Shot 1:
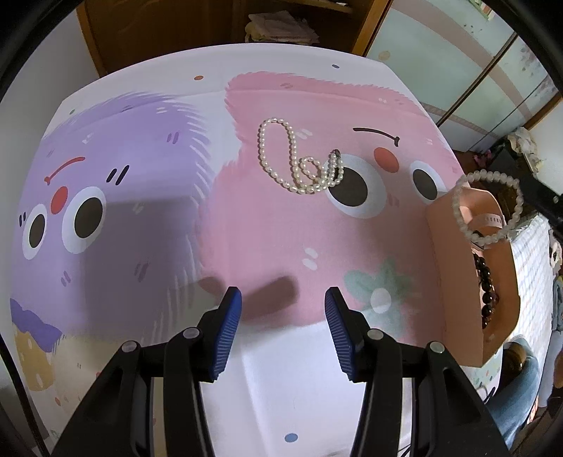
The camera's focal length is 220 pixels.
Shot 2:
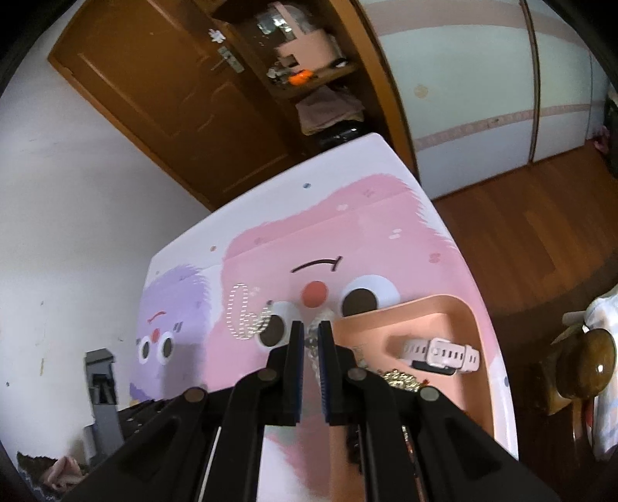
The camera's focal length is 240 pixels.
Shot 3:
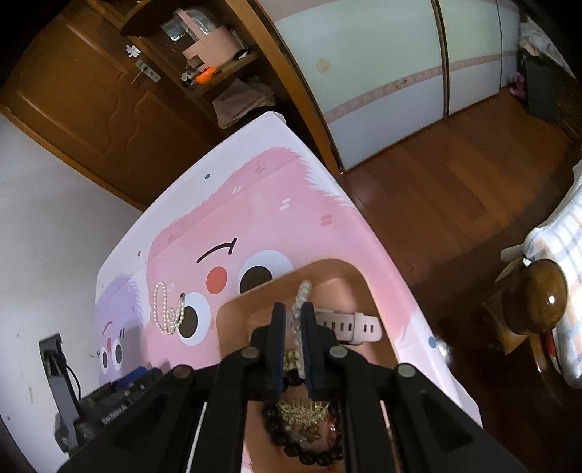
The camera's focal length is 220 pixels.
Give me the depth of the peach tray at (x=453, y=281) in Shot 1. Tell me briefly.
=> 6 in or so.
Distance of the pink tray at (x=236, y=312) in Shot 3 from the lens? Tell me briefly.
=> About 7 in.
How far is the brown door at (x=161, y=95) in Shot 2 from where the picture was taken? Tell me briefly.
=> 34 in, roughly.
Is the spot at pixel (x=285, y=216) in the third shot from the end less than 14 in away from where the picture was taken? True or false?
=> true
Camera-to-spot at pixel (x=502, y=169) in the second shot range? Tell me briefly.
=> 32 in from the camera.
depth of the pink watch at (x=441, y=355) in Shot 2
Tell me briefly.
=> 5 in or so.
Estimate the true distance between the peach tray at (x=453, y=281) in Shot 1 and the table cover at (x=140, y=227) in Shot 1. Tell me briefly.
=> About 11 in, straight-line.
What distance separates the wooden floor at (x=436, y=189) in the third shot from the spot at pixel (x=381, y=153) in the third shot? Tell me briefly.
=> 14 in
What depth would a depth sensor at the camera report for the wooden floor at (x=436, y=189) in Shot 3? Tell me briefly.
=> About 32 in.
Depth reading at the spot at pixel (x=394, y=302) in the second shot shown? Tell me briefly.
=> Roughly 9 in.
